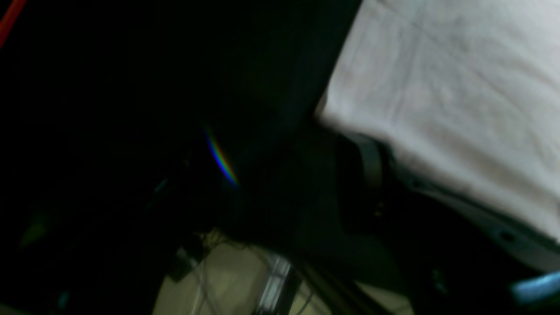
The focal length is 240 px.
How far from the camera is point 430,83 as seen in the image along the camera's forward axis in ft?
0.526

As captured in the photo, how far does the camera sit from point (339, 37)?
0.477 feet

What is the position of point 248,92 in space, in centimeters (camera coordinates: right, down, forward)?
(-2.0, -3.7, 12.9)

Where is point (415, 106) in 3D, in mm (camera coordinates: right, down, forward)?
(86, -35, 155)

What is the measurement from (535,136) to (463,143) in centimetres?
7.9

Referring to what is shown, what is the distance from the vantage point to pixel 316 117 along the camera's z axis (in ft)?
0.449

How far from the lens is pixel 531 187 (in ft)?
0.589

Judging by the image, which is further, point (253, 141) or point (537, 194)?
point (537, 194)

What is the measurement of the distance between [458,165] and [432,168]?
0.075ft

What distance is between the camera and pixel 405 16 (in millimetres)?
159

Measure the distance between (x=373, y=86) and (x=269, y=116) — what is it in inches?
2.72

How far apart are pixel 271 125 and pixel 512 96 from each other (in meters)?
0.193

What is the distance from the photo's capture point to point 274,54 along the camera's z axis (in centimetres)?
13.5

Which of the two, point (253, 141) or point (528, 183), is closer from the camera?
point (253, 141)

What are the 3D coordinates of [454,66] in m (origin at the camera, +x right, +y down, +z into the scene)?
(0.121, -0.066, 0.168)

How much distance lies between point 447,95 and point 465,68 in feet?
0.094

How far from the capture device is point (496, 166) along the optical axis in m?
0.171

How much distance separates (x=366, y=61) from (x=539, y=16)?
0.188 m

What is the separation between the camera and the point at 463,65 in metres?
0.170

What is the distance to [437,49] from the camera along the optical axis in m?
0.164
